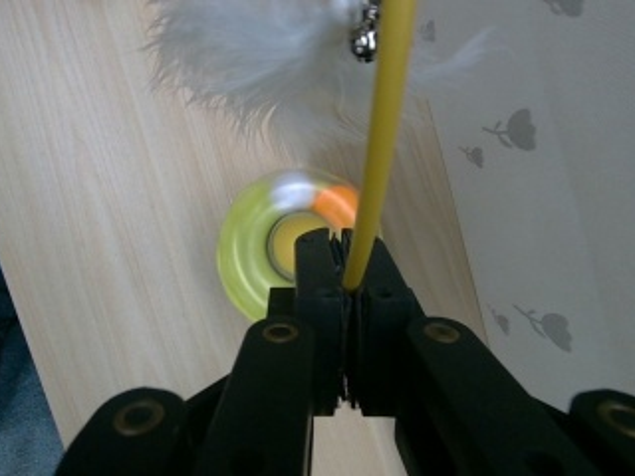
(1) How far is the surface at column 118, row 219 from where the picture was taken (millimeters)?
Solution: Depth: 258 millimeters.
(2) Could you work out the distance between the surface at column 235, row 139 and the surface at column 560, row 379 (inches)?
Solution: Straight line: 8.7 inches.
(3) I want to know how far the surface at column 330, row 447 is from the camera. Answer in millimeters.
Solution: The depth is 281 millimeters.
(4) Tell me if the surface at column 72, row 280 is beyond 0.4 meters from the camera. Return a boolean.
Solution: False
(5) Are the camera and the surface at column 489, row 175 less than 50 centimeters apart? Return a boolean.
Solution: True
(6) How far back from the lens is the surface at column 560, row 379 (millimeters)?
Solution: Close to 218 millimeters.
